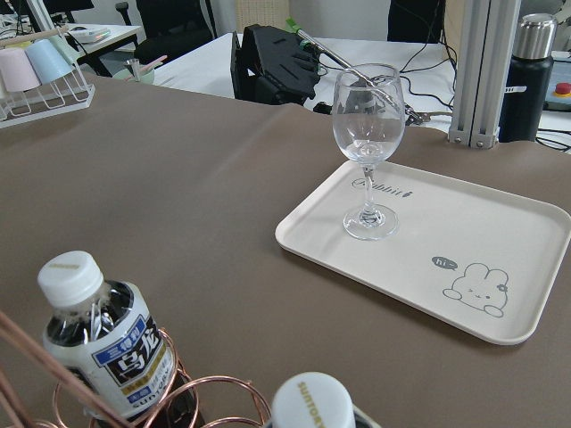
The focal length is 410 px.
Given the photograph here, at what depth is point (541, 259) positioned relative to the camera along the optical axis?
45.0 cm

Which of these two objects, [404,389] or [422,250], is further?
[422,250]

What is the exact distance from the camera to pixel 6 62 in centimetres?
90.7

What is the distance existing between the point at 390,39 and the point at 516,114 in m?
0.979

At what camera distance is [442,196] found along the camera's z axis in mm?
554

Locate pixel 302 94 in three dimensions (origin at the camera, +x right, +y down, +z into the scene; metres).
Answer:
(0.034, -0.264, 0.918)

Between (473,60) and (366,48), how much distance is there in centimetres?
86.1

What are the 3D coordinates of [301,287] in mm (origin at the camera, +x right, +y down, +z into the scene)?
(17, 85, 470)

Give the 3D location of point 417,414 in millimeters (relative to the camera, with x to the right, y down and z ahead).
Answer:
(110, 169, 346)

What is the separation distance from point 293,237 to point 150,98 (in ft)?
2.129

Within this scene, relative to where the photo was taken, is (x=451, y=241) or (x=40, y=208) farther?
(x=40, y=208)

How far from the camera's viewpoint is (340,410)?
14.6cm

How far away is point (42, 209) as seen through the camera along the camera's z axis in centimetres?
68.3

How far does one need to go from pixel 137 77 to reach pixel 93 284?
3.817ft

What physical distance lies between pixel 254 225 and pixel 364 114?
23.0 centimetres

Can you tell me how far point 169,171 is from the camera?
28.16 inches

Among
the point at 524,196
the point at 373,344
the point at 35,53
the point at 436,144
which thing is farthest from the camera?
the point at 35,53

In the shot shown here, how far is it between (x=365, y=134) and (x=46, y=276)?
0.311m

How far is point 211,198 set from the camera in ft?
2.075

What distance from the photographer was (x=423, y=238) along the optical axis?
0.500 m

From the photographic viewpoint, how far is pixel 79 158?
80.7 cm

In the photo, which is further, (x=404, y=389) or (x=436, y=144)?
(x=436, y=144)

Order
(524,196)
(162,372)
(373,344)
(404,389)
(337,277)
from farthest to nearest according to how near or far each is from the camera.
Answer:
(524,196), (337,277), (373,344), (404,389), (162,372)
